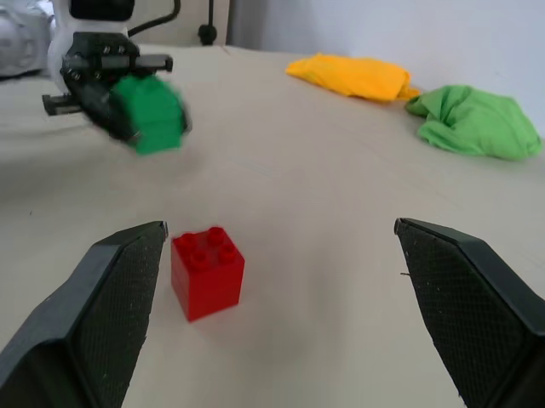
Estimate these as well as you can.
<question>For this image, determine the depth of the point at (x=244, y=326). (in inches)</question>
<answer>About 7.5 in</answer>
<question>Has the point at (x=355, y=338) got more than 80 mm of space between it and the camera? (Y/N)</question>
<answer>Y</answer>
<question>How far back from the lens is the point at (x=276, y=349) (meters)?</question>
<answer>About 0.181 m</answer>
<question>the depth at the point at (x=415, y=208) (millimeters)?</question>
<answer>About 325 mm</answer>
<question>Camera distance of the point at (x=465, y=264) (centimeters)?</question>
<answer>About 7.1 cm</answer>
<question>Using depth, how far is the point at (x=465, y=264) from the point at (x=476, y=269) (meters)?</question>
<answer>About 0.003 m</answer>
